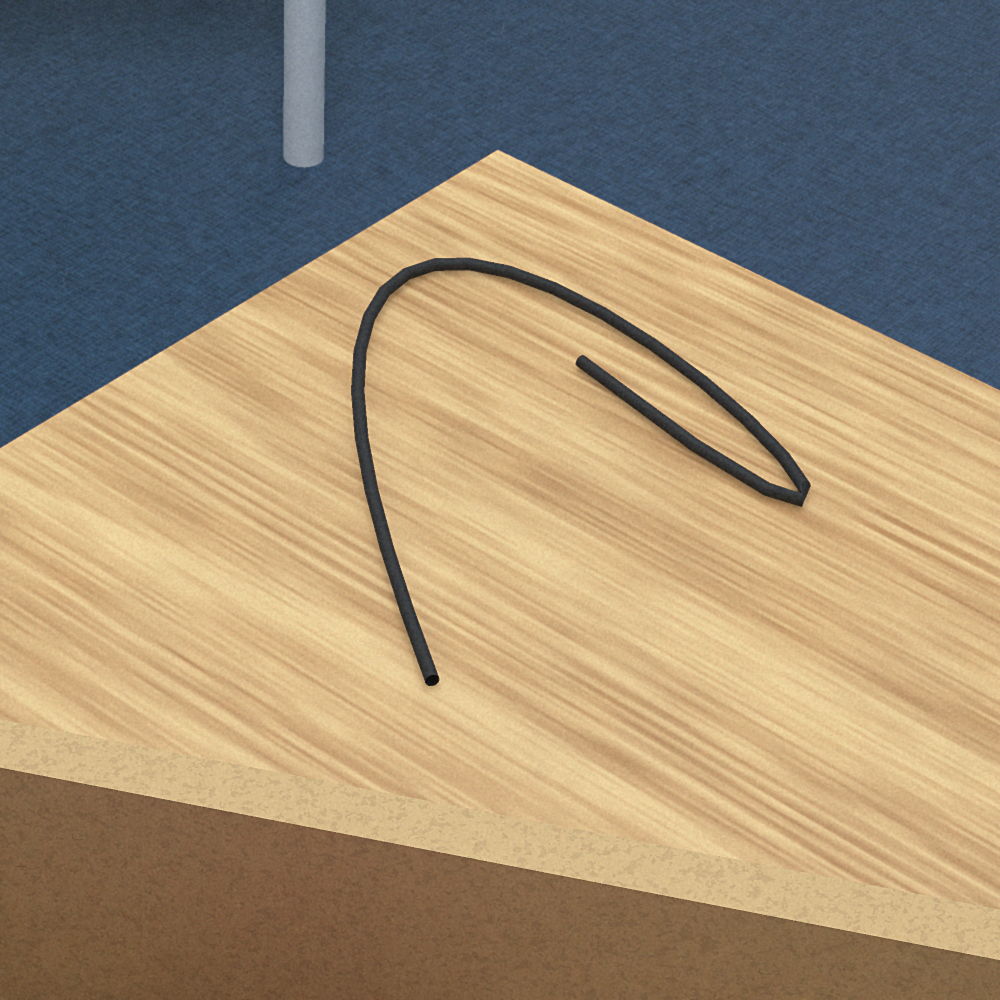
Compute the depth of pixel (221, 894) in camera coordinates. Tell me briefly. Maybe 21.7 in.
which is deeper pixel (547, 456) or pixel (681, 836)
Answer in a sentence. Pixel (547, 456) lies farther out.
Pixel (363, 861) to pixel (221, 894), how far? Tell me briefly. Just about 1.2 in.
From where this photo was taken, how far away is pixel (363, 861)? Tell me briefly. Estimated at 21.2 in.
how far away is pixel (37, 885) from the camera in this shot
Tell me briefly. About 22.1 in.
